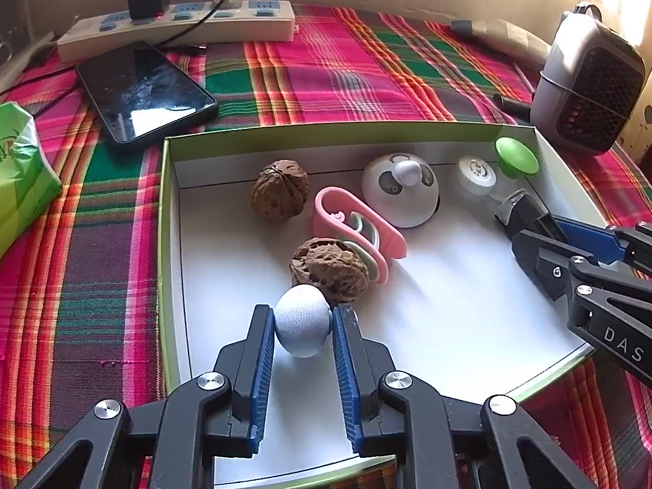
open gripper how much for the walnut at (x=279, y=197)? Answer in centimeters. 2.5
How far is the small white ball at (x=303, y=310) from the phone at (x=143, y=99)? Answer in centimeters. 18.7
Tell which is farther away: the small white ball at (x=303, y=310) or the pink clip. pink clip
Tell me the distance from the viewpoint to the walnut at (x=279, y=197). Answer in centimeters. 14.6
I'm trying to figure out if the phone or the power strip is closer to the camera. Which? phone
